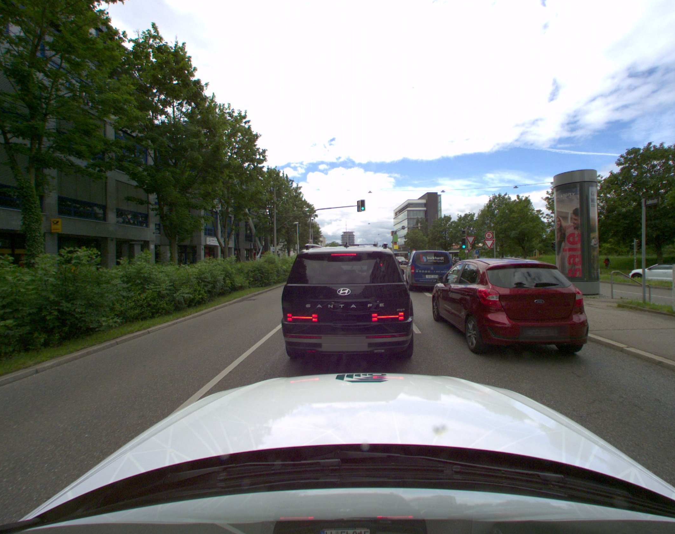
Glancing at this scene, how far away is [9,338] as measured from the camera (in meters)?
5.16

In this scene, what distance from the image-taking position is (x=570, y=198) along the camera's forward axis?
450 inches

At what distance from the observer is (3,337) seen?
199 inches

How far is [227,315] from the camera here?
9520 mm

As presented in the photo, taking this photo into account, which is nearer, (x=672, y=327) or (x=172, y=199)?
(x=672, y=327)

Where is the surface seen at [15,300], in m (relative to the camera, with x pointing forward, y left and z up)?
(5.33, 5.11, -0.52)

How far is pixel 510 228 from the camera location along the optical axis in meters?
42.6

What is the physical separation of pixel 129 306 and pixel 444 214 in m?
64.1

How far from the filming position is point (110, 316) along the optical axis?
719 centimetres

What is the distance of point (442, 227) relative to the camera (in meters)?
62.3

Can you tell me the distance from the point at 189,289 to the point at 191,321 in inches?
56.0

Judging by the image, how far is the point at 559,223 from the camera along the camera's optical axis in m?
11.9

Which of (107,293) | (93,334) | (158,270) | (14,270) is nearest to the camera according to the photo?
(14,270)

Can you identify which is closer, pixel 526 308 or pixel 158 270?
pixel 526 308

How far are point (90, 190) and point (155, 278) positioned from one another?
14.1m

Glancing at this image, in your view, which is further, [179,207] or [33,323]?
[179,207]

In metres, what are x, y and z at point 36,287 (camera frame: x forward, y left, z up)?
(5.43, 4.90, -0.32)

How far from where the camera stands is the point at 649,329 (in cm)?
551

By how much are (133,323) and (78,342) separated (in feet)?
5.62

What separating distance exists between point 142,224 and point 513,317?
25.2 m

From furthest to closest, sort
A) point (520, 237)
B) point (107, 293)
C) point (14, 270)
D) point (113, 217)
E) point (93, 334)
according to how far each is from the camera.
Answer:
point (520, 237) → point (113, 217) → point (107, 293) → point (93, 334) → point (14, 270)

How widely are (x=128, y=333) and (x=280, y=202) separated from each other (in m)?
36.1

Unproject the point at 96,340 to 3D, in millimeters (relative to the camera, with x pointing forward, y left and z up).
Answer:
(6488, 4717, -1416)
